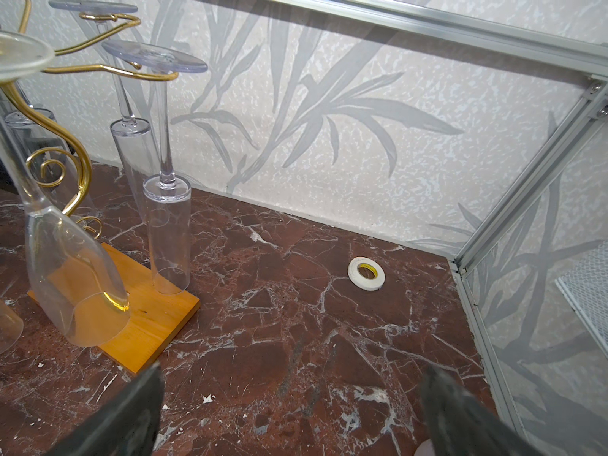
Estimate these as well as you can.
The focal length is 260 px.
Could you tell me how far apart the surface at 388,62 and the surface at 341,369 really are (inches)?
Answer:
19.0 inches.
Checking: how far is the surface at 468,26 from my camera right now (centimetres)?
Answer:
38.8 centimetres.
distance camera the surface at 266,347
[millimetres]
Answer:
386 millimetres.
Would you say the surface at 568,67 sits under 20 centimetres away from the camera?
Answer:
Nope.
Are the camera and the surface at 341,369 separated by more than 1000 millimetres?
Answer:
Nope.
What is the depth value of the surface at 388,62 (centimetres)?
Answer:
45.7 centimetres.
